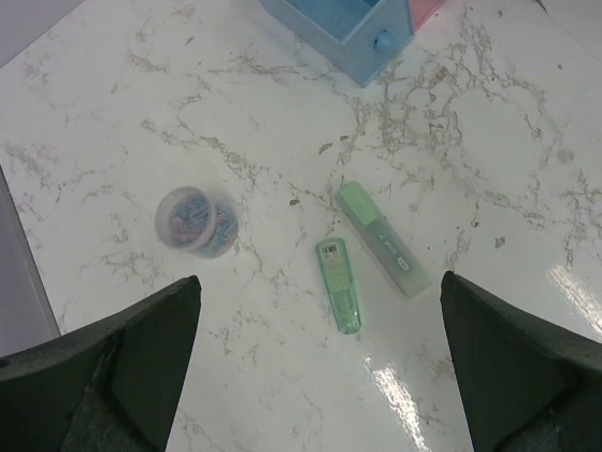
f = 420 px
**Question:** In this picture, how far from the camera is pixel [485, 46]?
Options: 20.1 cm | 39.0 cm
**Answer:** 39.0 cm

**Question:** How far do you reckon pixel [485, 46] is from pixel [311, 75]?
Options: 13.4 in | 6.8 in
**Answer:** 6.8 in

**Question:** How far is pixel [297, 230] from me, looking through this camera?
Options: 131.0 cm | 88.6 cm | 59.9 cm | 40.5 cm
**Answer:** 40.5 cm

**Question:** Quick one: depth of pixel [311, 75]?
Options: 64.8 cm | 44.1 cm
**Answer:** 44.1 cm

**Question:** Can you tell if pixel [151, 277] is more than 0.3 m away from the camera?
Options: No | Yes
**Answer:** Yes

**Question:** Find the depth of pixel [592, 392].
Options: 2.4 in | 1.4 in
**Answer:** 2.4 in

